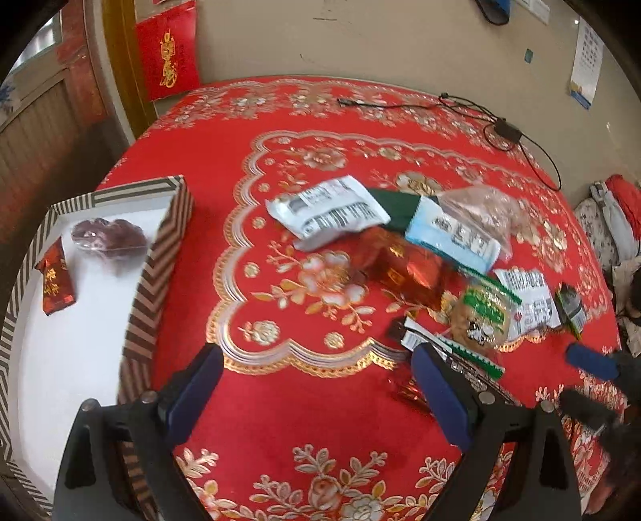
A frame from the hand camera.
Query: In this picture, how far from the camera is point (158,229)?
Result: around 14.3 centimeters
Query: Tell which is farther away: the tablecloth at (281,421) or point (300,147).
Result: point (300,147)
Query: How far back from the lens is the striped box at (160,257)?
Result: around 14.8 centimeters
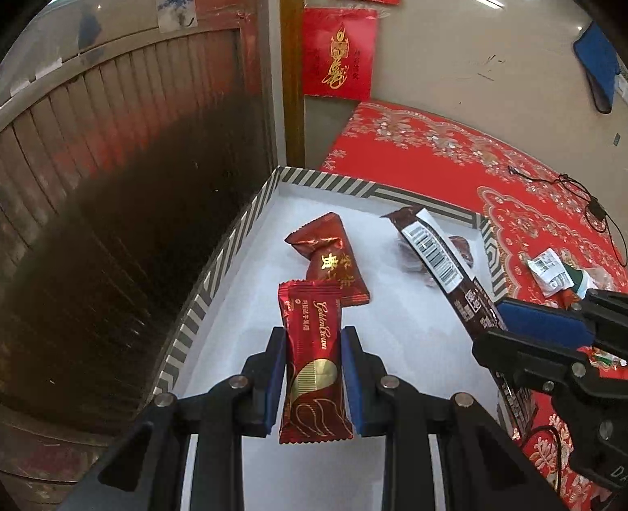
Query: In this picture, how far from the camera is the shallow white box at (219,270)?
Result: around 16.9 centimeters
Query: Tell which is farther away: the wooden slatted wall at (113,153) or the red Golden Crown bar at (312,356).
Result: the wooden slatted wall
Query: How far back from the lens is the red gold-lettered packet at (329,258)?
Result: around 17.8 centimeters
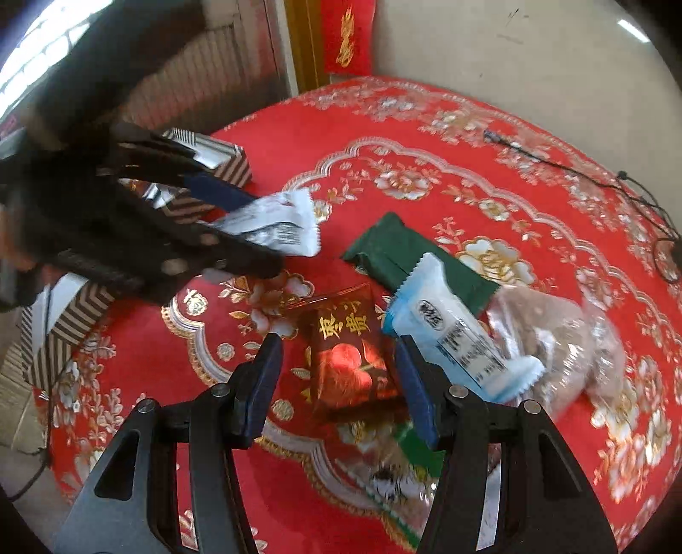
Query: In this picture, how far from the camera is point (277,289)?
Result: around 16.6 centimeters
Query: Tell which is farther away: point (304,169) or the red packet at (349,362).
Result: point (304,169)
Query: How far back from the lens is point (388,217)?
Result: around 18.3 centimeters
